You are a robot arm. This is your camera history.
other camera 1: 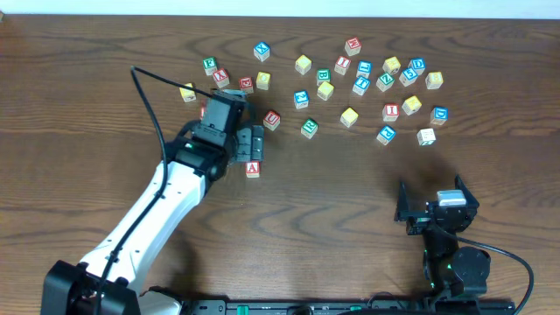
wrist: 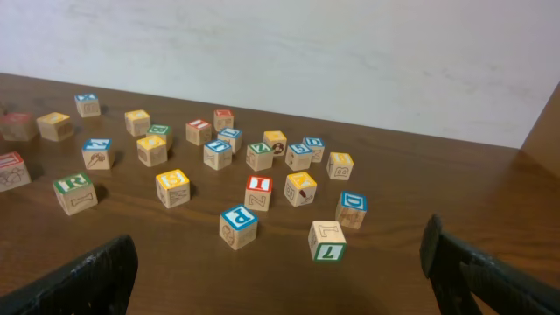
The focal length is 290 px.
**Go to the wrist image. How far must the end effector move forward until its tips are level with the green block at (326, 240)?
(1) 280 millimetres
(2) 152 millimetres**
(2)

